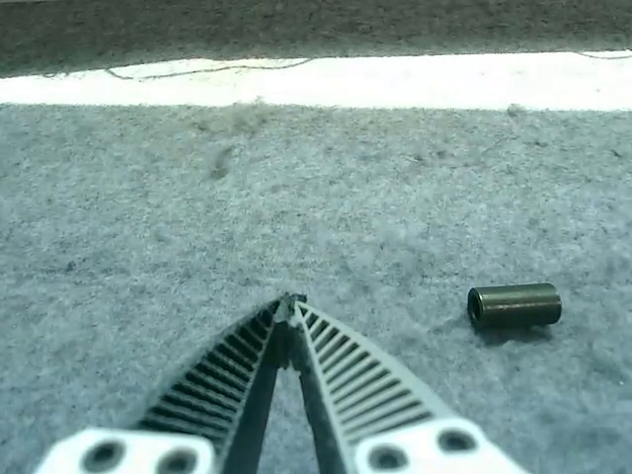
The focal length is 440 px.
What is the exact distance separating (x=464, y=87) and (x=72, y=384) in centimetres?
29.0

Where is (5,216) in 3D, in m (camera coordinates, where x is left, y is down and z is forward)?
(0.181, -0.011, 0.259)

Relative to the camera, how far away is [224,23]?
37.6 centimetres

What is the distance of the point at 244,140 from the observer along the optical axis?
286mm

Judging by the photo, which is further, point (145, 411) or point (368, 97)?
point (368, 97)

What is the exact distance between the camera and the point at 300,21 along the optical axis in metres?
0.372

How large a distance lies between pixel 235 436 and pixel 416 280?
150 mm

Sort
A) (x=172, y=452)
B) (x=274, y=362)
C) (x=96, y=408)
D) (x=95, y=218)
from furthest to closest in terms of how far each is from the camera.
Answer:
(x=95, y=218)
(x=96, y=408)
(x=274, y=362)
(x=172, y=452)

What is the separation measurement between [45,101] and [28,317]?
18.3 centimetres

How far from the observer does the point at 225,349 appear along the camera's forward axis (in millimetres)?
105

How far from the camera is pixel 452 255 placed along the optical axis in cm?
22.5

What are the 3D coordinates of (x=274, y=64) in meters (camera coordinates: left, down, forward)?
(0.032, -0.129, 0.337)

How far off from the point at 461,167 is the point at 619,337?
0.118 m

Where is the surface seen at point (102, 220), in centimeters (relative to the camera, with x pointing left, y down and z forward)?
(12.1, -0.9, 25.2)

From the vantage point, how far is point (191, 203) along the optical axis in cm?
25.6

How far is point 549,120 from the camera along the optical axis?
0.282 meters

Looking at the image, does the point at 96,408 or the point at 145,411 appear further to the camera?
the point at 96,408

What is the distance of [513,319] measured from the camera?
19.2 centimetres

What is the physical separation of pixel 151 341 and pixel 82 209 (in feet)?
0.333

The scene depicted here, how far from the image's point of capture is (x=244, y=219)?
24.6 centimetres

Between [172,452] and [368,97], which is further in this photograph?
[368,97]

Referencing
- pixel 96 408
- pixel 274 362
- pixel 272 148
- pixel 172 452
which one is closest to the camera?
pixel 172 452

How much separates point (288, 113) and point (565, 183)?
174 millimetres
